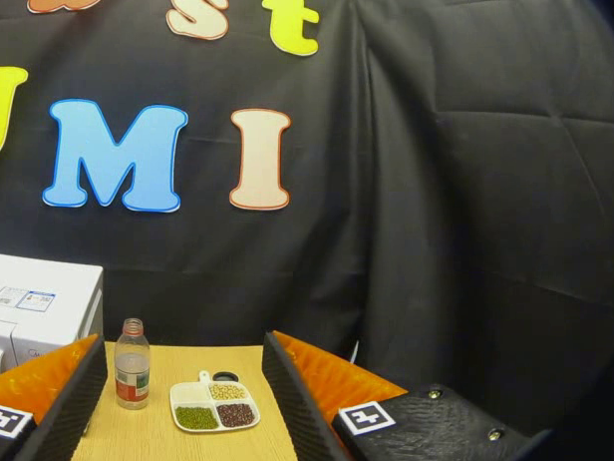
Question: Pick the farther one: the spot at [197, 129] or the small bottle at [133, 365]. Use a full sentence.
Answer: Of the two, the spot at [197, 129] and the small bottle at [133, 365], the farther is the spot at [197, 129].

Question: closest to cam between the spot at [145, 116] and the spot at [177, 437]? Use a full sentence.
Answer: Looking at the spot at [145, 116] and the spot at [177, 437], what sits nearer the lens is the spot at [177, 437].

Question: i need the depth for the spot at [399, 79]
Roughly is fine. Use a full sentence.
Answer: Seen from the camera, the spot at [399, 79] lies at a depth of 34 inches.

Question: If you measured from the camera, would the spot at [413, 42] or the spot at [112, 207] be closer? Use a full sentence.
Answer: When the spot at [413, 42] and the spot at [112, 207] are compared by distance to the camera, the closer is the spot at [112, 207].

Question: camera to the spot at [237, 212] distance pls
Roughly is fine. Tell me briefly.
Answer: The depth of the spot at [237, 212] is 30 inches.

